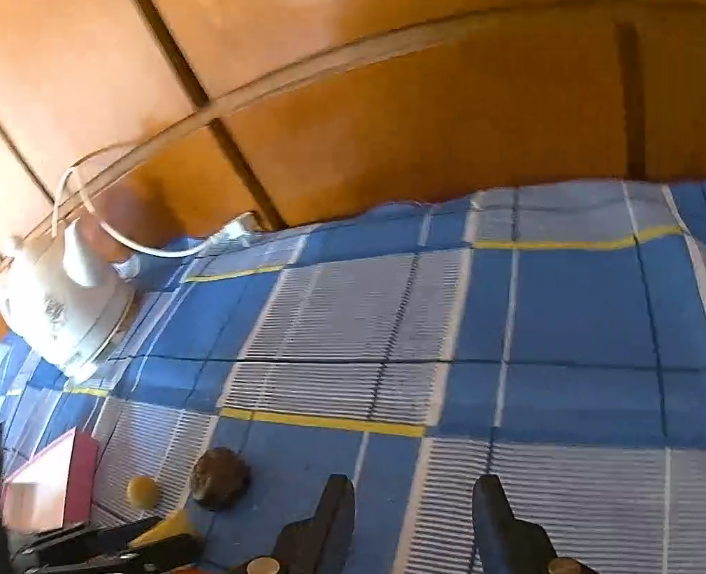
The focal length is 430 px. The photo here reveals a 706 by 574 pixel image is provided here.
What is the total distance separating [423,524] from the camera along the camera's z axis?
19.2 cm

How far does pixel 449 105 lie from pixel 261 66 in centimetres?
17.6

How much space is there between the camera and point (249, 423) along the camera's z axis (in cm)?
29.4

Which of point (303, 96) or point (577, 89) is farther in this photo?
point (303, 96)

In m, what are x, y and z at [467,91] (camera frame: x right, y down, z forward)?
(0.090, -0.170, 0.331)

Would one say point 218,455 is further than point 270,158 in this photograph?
No

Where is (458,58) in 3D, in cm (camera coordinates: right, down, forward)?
(7.8, -19.3, 31.3)

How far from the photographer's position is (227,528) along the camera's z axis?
237 millimetres

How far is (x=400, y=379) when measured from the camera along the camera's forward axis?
26.5cm

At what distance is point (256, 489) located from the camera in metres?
0.251

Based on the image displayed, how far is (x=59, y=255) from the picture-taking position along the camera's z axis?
1.408 feet

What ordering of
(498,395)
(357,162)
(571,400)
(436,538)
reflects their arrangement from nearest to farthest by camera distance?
(436,538)
(571,400)
(498,395)
(357,162)

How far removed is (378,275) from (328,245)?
82 millimetres

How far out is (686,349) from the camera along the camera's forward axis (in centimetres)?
19.1

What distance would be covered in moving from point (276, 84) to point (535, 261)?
0.932ft

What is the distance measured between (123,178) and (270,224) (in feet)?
0.745

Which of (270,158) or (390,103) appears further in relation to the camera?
(270,158)

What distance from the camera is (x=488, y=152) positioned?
14.35 inches

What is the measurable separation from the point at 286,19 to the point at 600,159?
300 mm

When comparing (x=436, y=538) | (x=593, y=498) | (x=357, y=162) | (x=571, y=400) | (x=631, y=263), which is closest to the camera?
(x=593, y=498)

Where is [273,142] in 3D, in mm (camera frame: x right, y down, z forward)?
(-84, -152, 426)

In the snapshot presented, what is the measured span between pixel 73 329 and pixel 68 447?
5.90 inches

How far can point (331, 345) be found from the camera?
31.3cm
